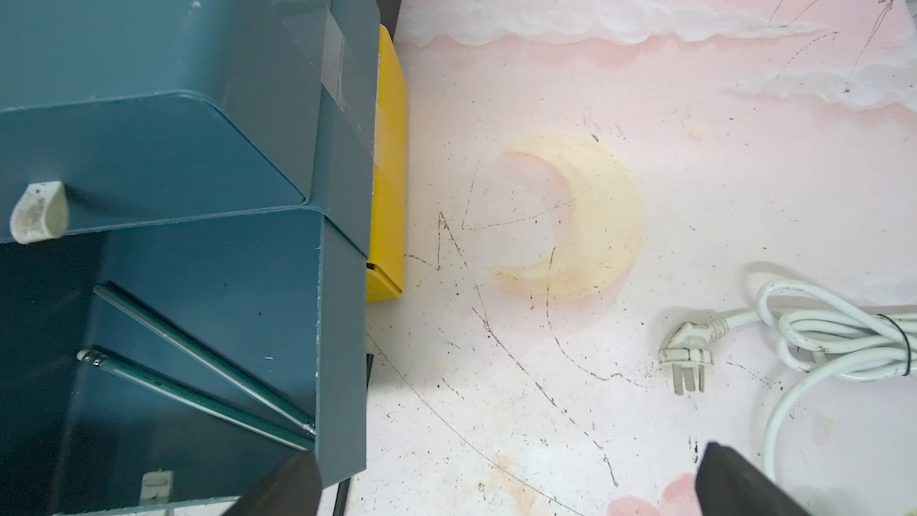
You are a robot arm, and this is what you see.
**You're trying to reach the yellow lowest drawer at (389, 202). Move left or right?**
Left

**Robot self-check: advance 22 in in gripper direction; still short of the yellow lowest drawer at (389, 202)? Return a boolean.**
False

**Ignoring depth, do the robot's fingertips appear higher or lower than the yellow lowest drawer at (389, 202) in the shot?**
Lower

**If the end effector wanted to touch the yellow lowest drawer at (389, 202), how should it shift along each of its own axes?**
3.5 in left, 1.1 in down, 8.9 in forward

